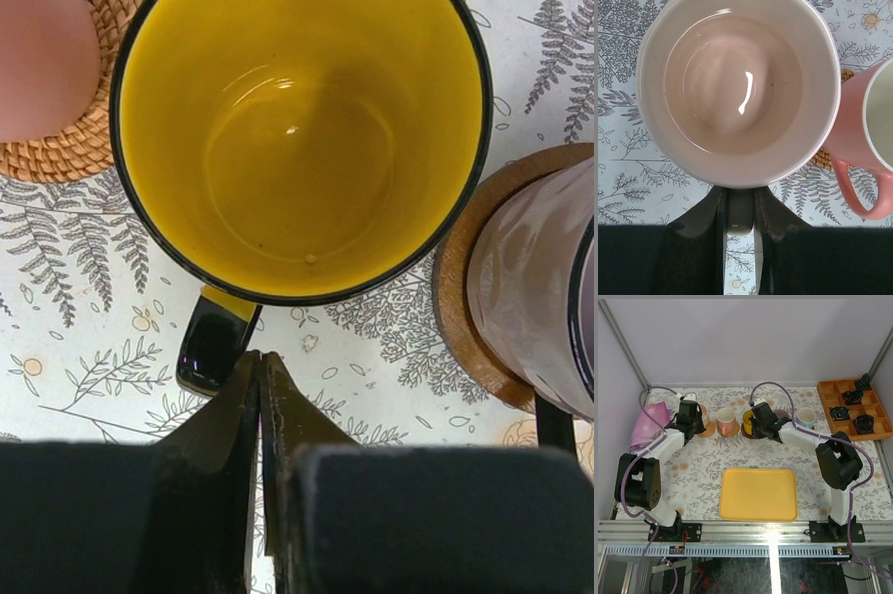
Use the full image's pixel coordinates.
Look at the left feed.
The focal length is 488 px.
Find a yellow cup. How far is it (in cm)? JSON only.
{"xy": [299, 135], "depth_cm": 19.1}
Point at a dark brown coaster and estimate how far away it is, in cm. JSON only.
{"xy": [466, 324], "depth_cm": 19.5}
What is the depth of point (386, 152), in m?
0.183
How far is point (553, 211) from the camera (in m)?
0.129
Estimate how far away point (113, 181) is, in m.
0.210
